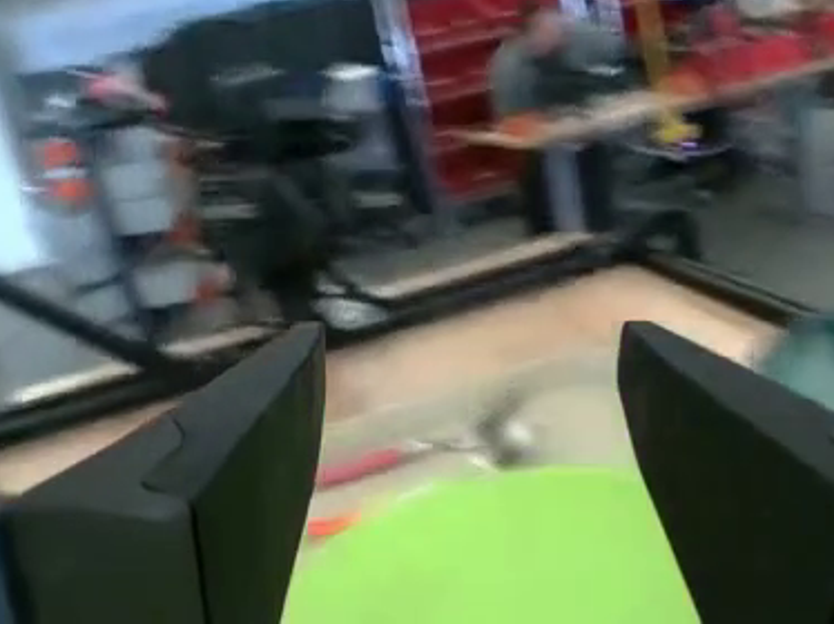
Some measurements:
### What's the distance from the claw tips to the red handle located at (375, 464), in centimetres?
42.1 centimetres, roughly.

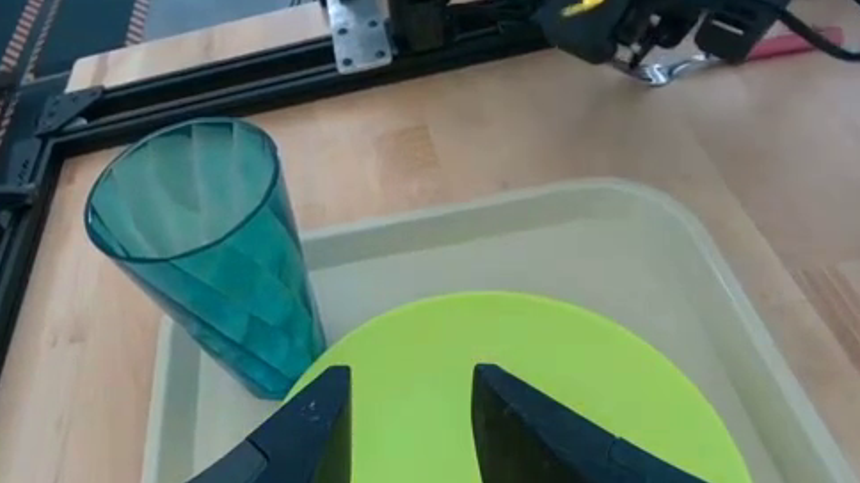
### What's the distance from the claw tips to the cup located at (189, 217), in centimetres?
22.3 centimetres, roughly.

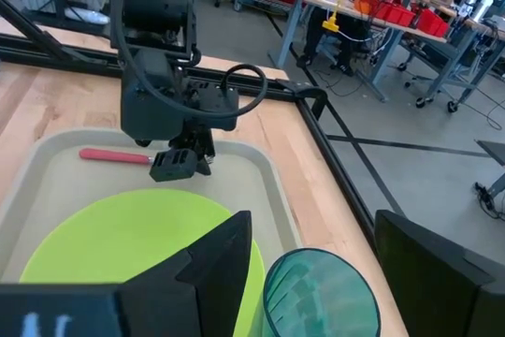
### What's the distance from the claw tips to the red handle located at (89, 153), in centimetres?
44.5 centimetres, roughly.

